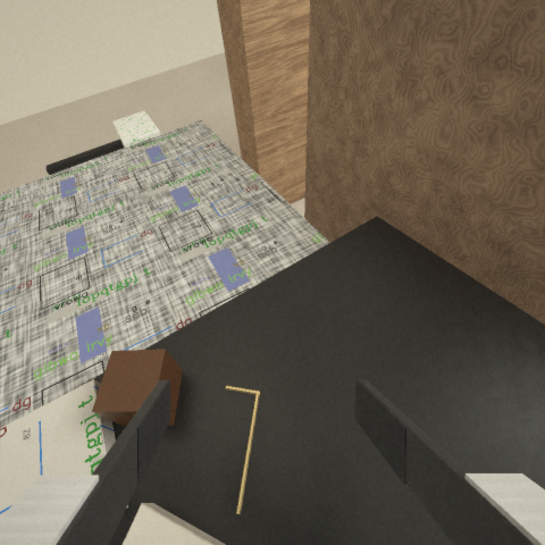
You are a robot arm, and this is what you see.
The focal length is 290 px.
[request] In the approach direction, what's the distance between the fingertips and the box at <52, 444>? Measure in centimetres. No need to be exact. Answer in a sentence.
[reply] The along-axis distance from the fingertips to the box at <52, 444> works out to 8 cm.
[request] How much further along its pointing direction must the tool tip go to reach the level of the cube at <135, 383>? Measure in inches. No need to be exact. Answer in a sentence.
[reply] Depth-wise, along the approach, the cube at <135, 383> lies in front of the fingers by 3 in.
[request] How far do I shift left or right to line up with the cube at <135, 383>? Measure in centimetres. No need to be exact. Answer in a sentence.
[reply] The left/right gap between the gripper fingers and the cube at <135, 383> measures 9 cm to the left.
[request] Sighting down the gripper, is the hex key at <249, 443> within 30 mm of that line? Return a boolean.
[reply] False
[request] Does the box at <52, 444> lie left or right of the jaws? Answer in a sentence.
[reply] To bring the tool in line with the box at <52, 444>, nudge it left.
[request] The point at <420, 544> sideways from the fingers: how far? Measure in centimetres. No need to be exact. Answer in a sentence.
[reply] With respect to the gripper tips, the lateral displacement of the point at <420, 544> is 10 cm to the right.
